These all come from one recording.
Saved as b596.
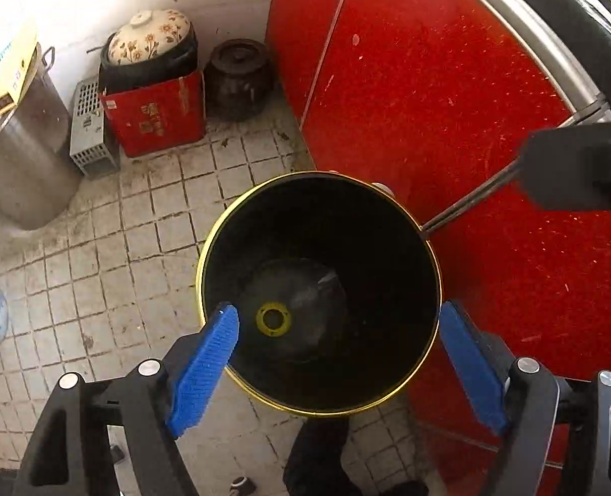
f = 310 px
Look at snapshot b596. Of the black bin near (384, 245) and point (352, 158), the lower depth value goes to the black bin near (384, 245).
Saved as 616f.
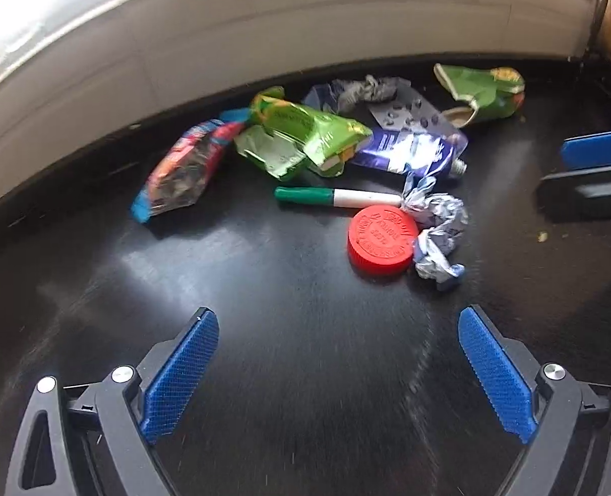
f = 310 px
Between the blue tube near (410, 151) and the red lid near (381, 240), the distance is 9.2 cm.
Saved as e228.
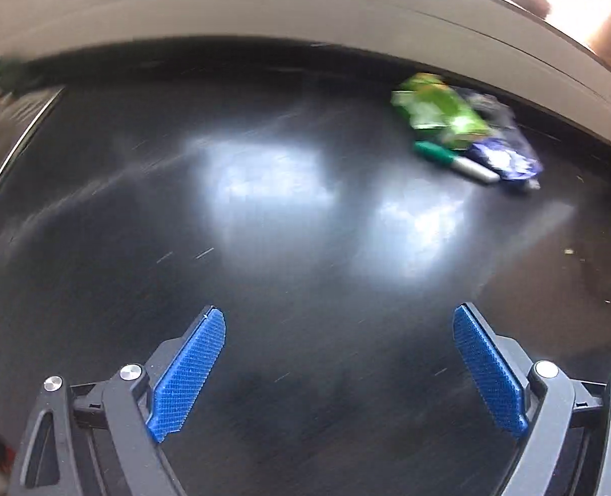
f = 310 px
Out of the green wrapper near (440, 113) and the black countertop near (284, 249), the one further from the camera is the green wrapper.
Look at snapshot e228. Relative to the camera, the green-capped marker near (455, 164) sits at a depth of 30.4 cm.
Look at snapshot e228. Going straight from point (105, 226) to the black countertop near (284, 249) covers 17.0 cm.
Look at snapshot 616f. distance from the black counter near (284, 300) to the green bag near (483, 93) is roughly 27.4 cm
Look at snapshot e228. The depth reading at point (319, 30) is 31.8 cm.
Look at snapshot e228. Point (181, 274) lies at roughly 23.4 cm from the camera.
